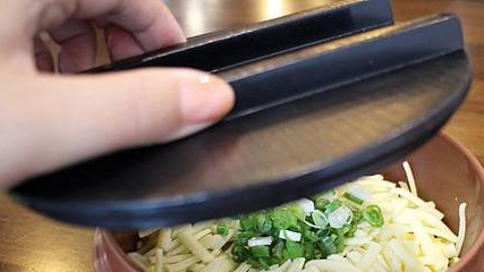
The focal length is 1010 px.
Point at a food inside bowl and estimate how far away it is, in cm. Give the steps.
Position in the image: (310, 251)
Edges: (139, 266), (464, 232)
Size in pixels = √((464 - 139)² + (266 - 232)²) = 327 px
Physical size ≈ 14.8 cm
Depth = focal length × physical size / size in pixels = 1010 × 14.8 / 327 = 45.7 cm
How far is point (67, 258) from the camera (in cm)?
52.8
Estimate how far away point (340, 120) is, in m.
0.354
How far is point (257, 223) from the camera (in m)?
0.457
